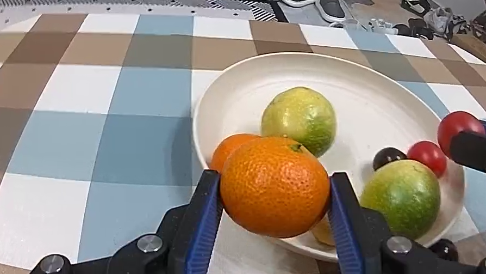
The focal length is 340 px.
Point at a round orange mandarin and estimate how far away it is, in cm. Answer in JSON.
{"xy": [274, 186], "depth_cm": 10.2}
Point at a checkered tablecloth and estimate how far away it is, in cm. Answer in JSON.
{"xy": [67, 133], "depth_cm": 20.3}
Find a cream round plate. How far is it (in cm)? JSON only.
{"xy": [371, 101], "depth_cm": 29.2}
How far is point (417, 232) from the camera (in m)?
0.156
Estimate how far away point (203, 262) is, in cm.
8.4
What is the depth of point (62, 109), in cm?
22.0
